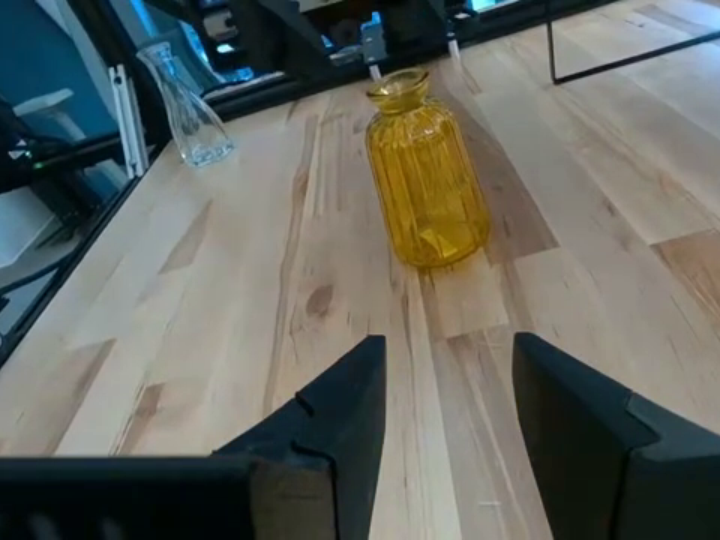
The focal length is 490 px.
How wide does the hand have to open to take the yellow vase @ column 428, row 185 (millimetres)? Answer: 56
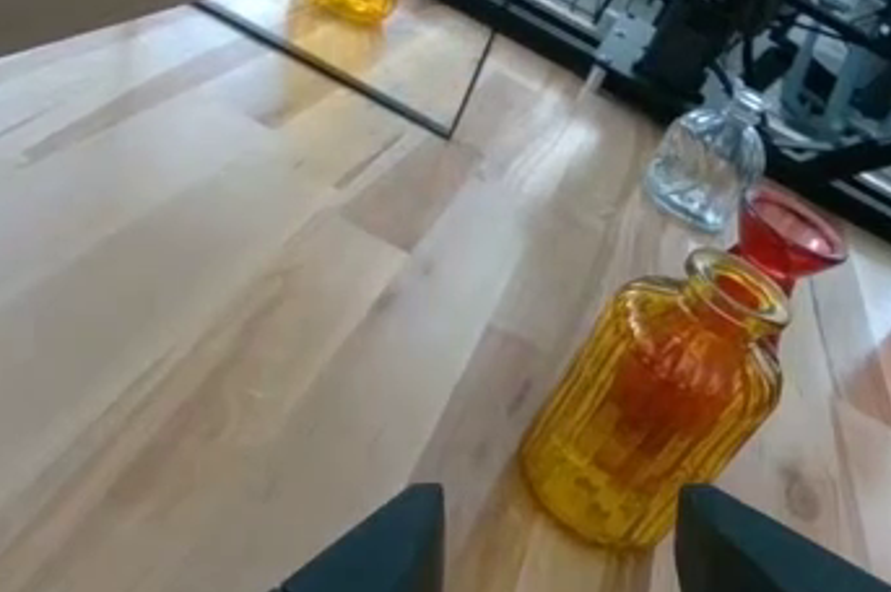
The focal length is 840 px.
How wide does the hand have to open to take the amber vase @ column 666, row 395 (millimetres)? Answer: 58
